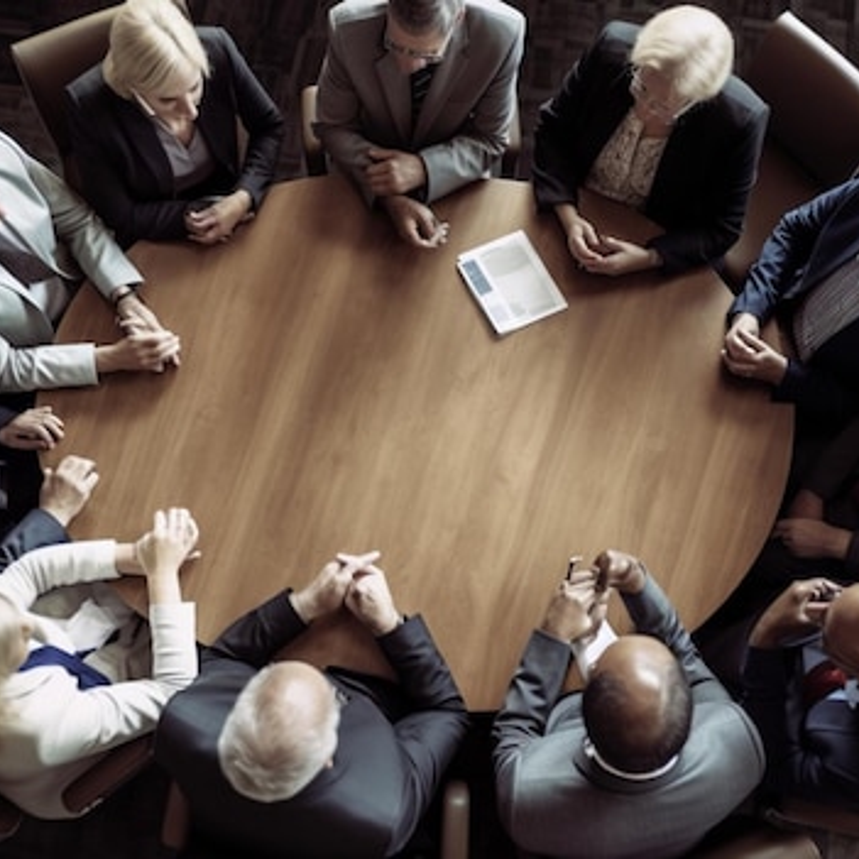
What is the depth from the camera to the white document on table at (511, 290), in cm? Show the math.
Edges: (485, 243), (534, 323)
True size across the line of sight ≈ 25.5 cm
Size in pixels = √((534 − 485)² + (323 − 243)²) = 94 px
Focal length ≈ 1080 px
Distance from the camera = focal length × true size ÷ size in pixels = 1080 × 25.5 ÷ 94 = 293.0 cm
